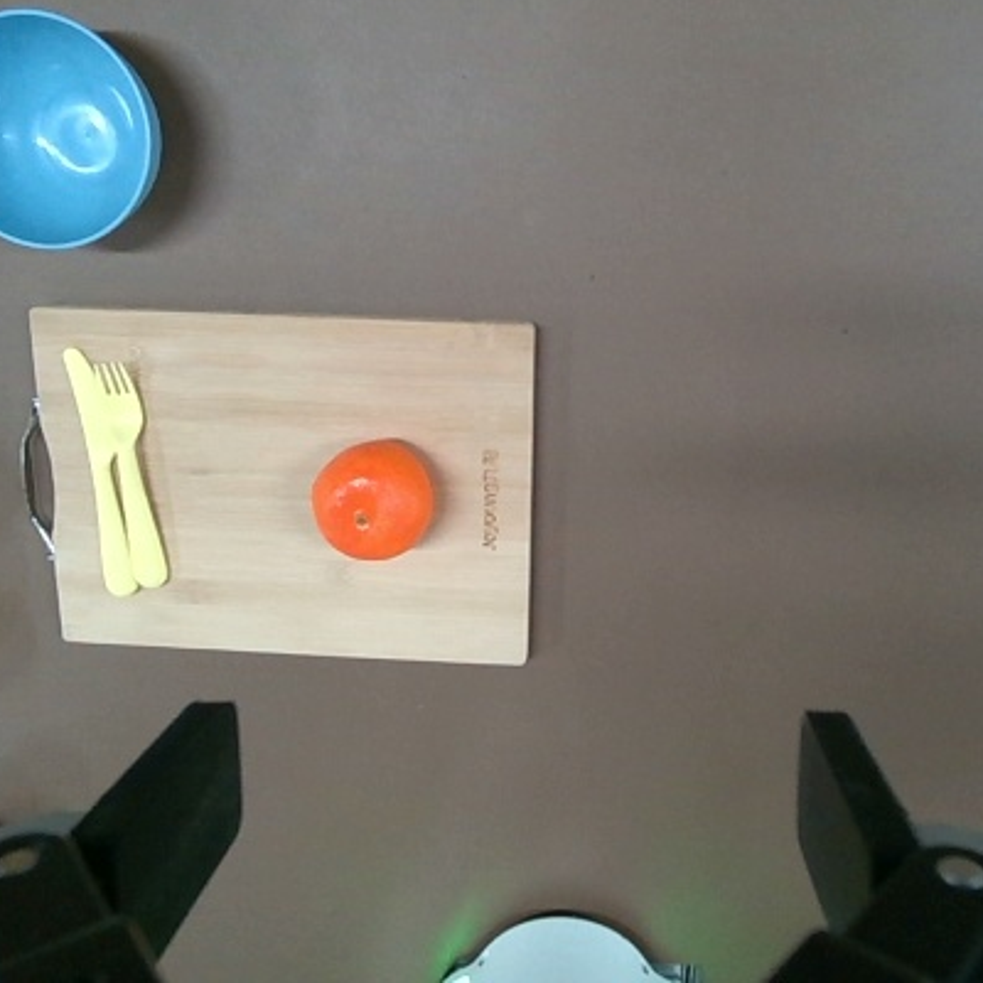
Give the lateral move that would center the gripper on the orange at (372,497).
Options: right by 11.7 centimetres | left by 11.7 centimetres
left by 11.7 centimetres
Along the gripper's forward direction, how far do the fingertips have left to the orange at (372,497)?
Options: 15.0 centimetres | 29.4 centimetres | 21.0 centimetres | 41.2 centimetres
41.2 centimetres
